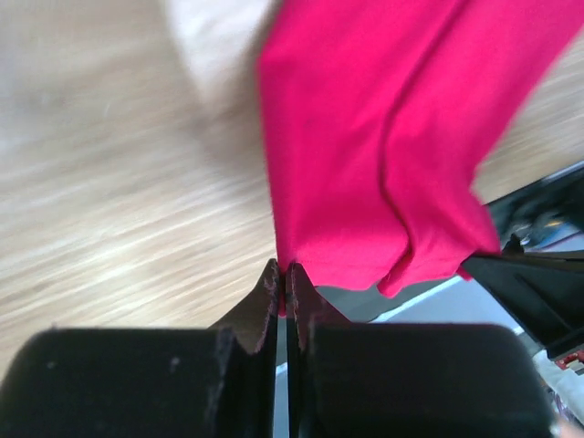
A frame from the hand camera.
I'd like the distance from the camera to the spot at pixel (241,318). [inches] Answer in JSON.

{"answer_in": 3.3}

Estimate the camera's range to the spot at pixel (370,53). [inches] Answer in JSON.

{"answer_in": 7.2}

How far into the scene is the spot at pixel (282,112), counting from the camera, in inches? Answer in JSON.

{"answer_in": 6.9}

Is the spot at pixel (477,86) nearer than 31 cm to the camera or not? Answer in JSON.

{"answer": true}

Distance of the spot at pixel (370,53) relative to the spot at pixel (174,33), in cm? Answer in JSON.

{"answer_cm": 9.7}

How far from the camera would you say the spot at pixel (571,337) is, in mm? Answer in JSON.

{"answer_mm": 243}

